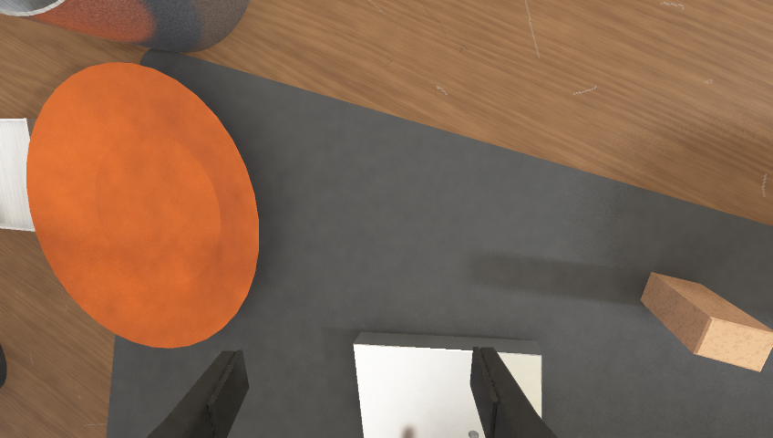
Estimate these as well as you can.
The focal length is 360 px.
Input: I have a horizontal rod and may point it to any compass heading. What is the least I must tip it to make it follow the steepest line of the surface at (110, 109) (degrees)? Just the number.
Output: 25
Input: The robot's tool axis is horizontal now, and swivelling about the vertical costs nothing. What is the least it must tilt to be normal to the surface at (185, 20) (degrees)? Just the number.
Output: 4
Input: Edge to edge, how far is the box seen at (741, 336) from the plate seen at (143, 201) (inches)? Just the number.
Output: 8.7
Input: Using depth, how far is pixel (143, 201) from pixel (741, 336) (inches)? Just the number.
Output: 13.6
